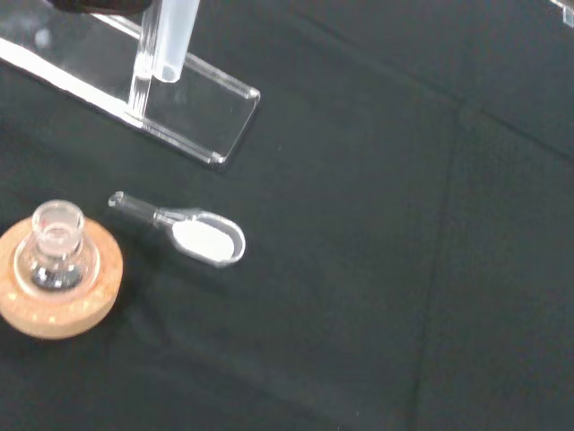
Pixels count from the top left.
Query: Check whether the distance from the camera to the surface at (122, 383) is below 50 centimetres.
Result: yep
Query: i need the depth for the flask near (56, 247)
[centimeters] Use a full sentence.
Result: From the lens, the flask near (56, 247) is about 31.7 centimetres away.
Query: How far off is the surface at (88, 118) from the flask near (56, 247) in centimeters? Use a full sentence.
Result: The 3D distance between the flask near (56, 247) and the surface at (88, 118) comes to 16.9 centimetres.
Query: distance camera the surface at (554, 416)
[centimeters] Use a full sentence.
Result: The distance from the camera to the surface at (554, 416) is 47.7 centimetres.
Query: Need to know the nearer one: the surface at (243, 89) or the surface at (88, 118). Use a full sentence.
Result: Between the surface at (243, 89) and the surface at (88, 118), the one closer to the camera is the surface at (88, 118).
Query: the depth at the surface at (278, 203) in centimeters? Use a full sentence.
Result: In camera coordinates, the surface at (278, 203) has a depth of 48.0 centimetres.
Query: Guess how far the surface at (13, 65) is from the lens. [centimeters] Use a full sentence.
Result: The surface at (13, 65) has a depth from the camera of 45.0 centimetres.
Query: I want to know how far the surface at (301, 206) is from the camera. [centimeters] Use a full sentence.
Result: The distance from the camera to the surface at (301, 206) is 48.8 centimetres.
